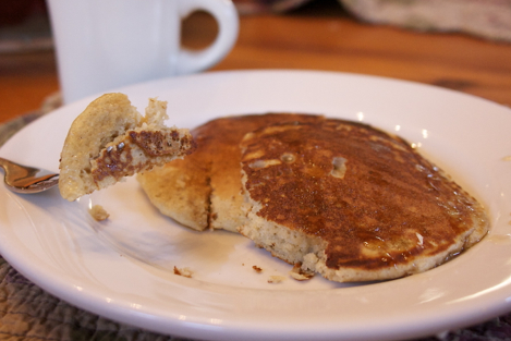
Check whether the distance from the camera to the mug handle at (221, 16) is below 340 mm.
No
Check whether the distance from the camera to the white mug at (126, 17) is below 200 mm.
No
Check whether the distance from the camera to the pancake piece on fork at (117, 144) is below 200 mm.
No
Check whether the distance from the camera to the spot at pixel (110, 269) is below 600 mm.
Yes
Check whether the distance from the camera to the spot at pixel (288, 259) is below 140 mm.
No
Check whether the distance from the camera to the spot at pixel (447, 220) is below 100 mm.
No
